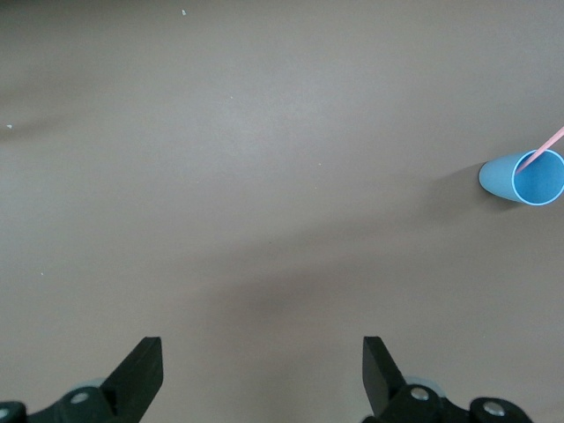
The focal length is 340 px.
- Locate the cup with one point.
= <524, 176>
